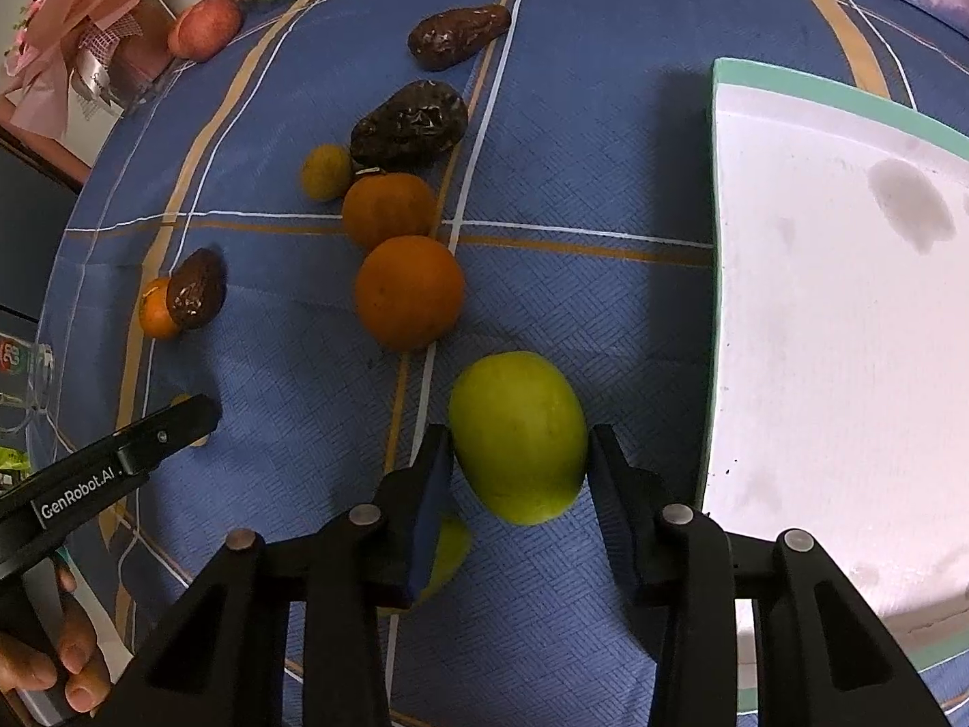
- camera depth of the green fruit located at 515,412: 0.105 meters
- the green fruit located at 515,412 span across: 0.036 meters
